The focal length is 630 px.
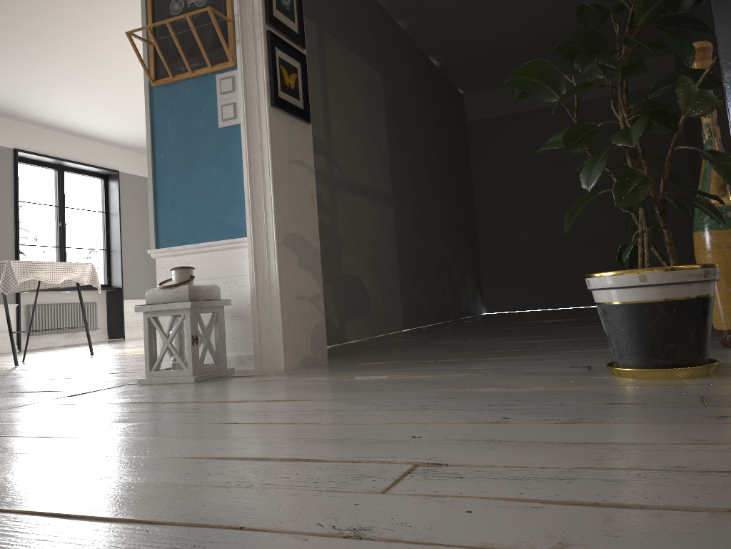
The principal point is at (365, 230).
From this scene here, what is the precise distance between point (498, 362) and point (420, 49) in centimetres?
521

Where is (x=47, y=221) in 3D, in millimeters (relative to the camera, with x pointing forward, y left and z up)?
(45463, 22892, 721)

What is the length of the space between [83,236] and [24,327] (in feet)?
142

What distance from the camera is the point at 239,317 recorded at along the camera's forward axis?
2.85m

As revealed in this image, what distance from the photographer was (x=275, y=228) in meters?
2.78

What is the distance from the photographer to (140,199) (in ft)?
33.9

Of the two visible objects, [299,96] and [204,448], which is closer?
[204,448]

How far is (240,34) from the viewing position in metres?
2.89

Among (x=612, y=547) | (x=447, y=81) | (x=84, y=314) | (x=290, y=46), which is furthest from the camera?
(x=447, y=81)

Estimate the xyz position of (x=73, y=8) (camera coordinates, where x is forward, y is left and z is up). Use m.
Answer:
(5.51, 2.54, 1.94)

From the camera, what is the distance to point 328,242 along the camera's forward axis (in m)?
4.27

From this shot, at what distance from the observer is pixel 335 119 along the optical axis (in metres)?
4.61

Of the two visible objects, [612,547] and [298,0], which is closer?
[612,547]

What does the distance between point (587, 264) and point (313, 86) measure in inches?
197

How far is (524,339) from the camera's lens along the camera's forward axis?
337 centimetres

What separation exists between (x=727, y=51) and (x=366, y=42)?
4.34 m

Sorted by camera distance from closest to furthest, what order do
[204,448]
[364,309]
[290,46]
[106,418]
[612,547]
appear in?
[612,547], [204,448], [106,418], [290,46], [364,309]

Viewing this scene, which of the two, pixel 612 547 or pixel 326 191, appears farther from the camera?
pixel 326 191

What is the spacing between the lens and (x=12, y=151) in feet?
27.1

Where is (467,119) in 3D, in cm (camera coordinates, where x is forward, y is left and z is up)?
(871, -140, 154)

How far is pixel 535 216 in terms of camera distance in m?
8.25

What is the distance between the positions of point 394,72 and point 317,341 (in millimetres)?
3657

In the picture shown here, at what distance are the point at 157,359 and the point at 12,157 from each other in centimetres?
694
